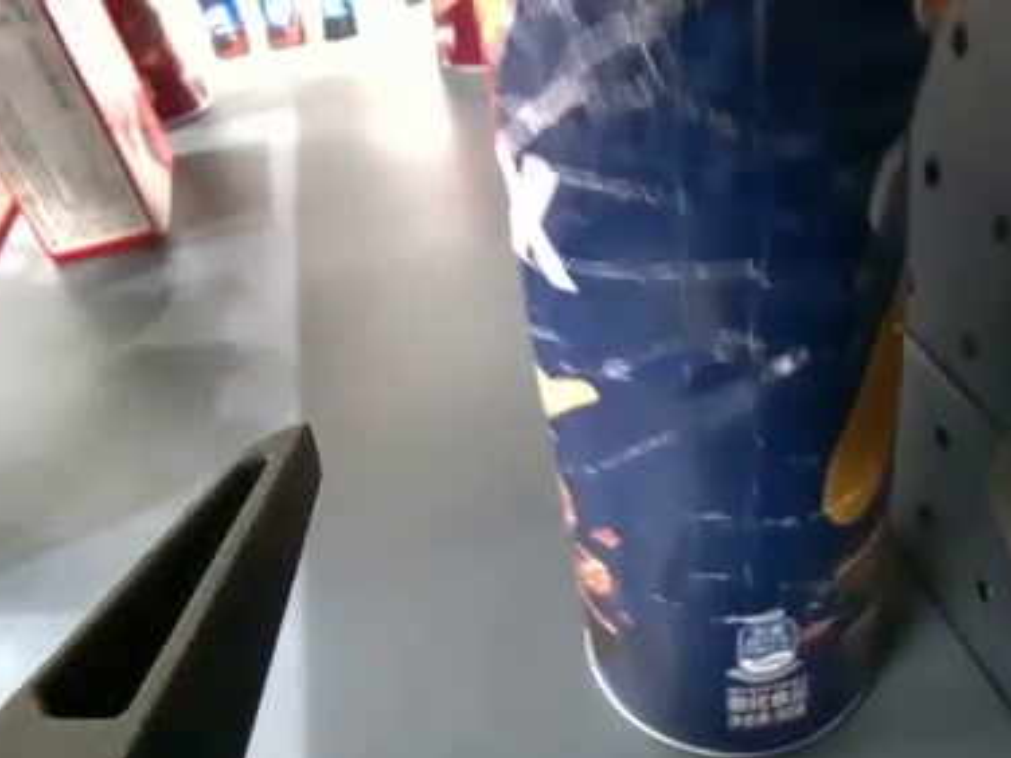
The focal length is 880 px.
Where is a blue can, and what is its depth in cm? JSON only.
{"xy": [700, 116], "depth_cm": 9.3}
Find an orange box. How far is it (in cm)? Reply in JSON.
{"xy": [30, 57], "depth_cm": 32.6}
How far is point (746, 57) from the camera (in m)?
0.088
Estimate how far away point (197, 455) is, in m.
0.275
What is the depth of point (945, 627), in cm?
20.5
